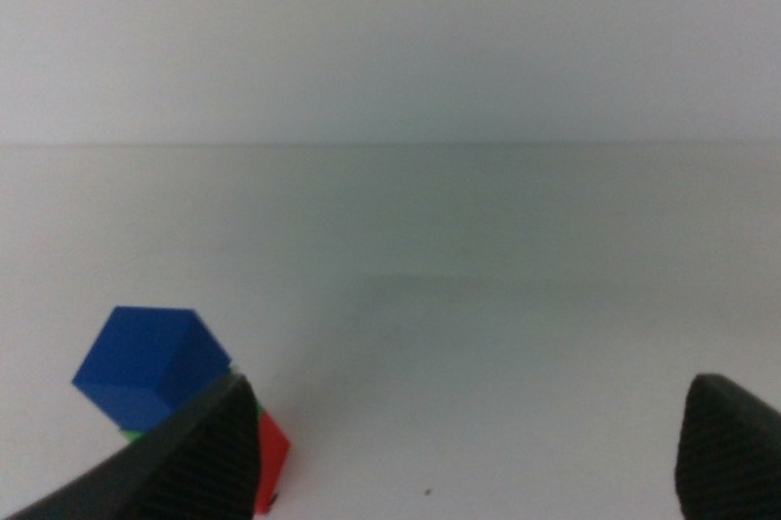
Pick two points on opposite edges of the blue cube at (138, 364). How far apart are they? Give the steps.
Real size ~ 7.1 cm
Endpoints: (91, 402), (199, 318)
Size in the image = sqrt((199 - 91)**2 + (402 - 318)**2) = 137 px
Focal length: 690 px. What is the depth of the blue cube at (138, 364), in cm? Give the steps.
Distance from the camera = focal length * real size / size in the image = 690 * 7.1 / 137 = 35.8 cm
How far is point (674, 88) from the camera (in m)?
0.594
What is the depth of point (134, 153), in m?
0.716
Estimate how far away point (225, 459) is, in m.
0.102
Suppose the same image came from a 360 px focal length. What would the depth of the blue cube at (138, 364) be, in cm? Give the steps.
Distance from the camera = focal length * real size / size in the image = 360 * 7.1 / 137 = 18.7 cm
